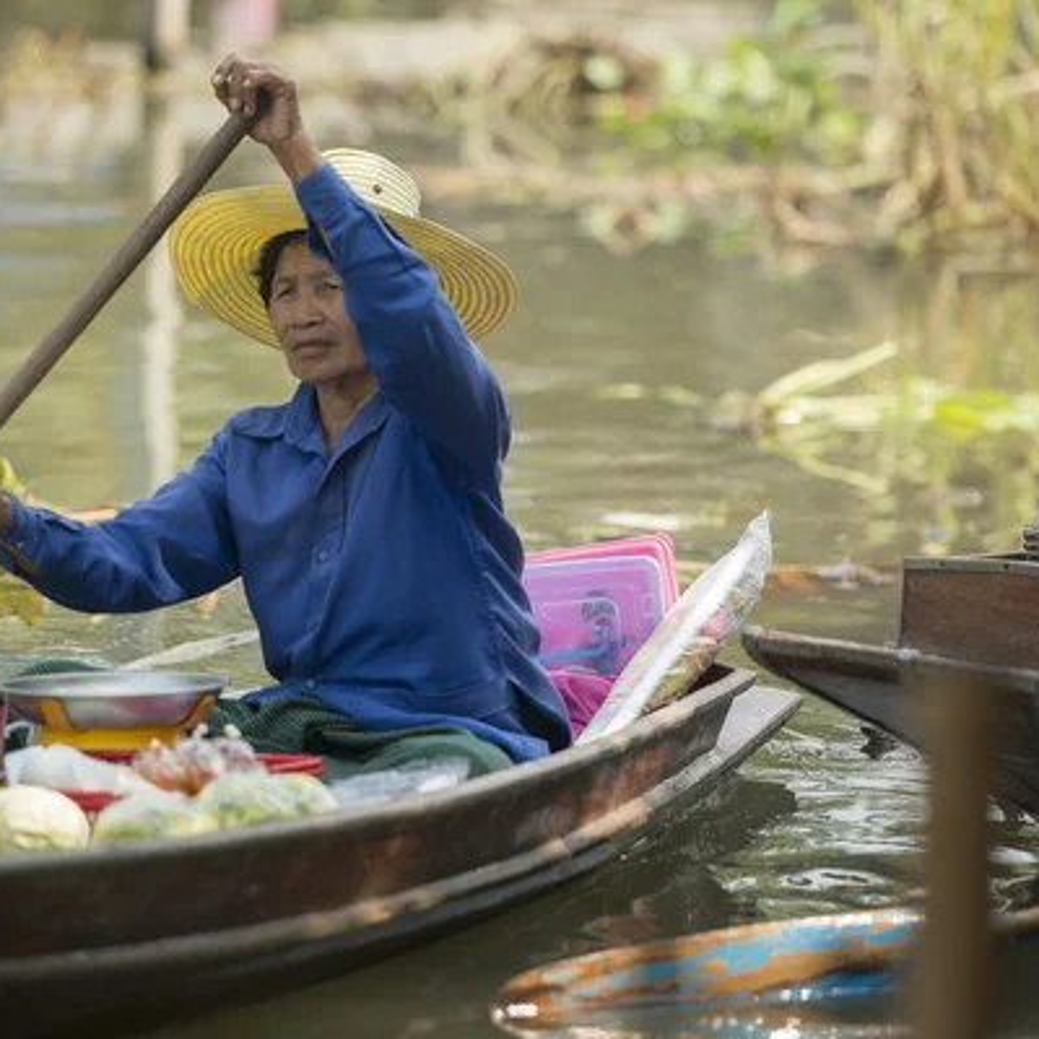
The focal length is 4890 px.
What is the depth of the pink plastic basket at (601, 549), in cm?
956.3
